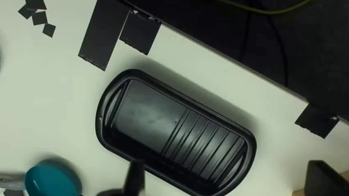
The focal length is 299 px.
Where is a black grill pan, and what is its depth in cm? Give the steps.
Location: (174, 133)
Edges: (100, 96), (245, 176)
Size in the image = sqrt((245 - 100)**2 + (176 - 96)**2) = 166 px
True size ~ 25.8 cm
Distance from the camera = focal length * true size / size in the image = 299 * 25.8 / 166 = 46.5 cm
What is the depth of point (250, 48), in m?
1.16
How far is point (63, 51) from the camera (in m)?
0.48
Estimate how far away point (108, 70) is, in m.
0.48
